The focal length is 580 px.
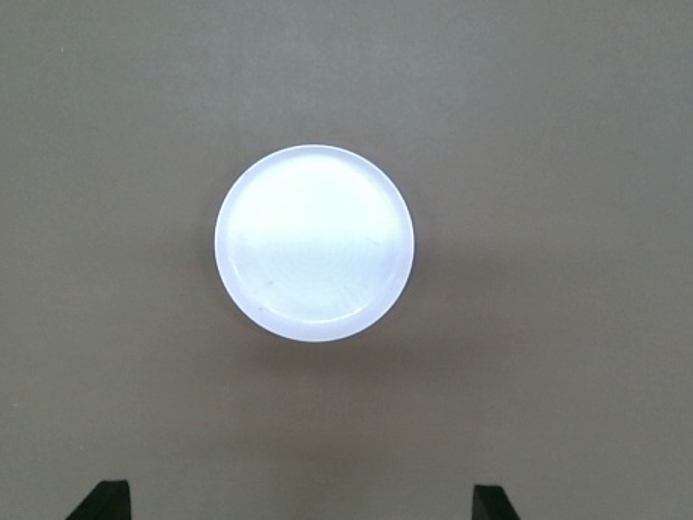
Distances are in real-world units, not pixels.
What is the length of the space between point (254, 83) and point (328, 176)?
10.5 cm

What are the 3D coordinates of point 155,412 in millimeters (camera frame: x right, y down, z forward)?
(-193, 154, 580)

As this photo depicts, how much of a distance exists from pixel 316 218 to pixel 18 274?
0.290 m

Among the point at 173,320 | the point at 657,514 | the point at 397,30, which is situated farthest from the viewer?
the point at 657,514

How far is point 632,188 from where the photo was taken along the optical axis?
0.550 m

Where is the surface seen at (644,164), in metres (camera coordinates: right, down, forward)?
(0.279, -0.089, 0.546)

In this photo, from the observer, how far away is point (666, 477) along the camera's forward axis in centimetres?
60.1

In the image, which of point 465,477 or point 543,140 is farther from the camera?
point 465,477

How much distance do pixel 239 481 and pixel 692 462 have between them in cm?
47.5

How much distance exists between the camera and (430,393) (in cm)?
58.1

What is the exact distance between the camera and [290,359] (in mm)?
573

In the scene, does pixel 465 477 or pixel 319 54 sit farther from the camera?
pixel 465 477

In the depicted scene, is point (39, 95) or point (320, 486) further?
point (320, 486)

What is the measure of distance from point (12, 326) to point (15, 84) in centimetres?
22.7

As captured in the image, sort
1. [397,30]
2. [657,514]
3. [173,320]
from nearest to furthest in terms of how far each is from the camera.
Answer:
[397,30] → [173,320] → [657,514]

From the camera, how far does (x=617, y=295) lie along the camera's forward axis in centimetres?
56.8

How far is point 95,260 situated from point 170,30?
0.222 metres

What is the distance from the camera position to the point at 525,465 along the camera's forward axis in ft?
1.957

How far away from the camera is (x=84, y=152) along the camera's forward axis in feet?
1.752

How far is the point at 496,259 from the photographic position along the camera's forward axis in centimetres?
55.9

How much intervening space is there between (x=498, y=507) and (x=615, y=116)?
0.497m

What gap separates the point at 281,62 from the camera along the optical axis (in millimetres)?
525

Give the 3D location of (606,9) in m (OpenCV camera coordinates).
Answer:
(0.230, -0.221, 0.522)
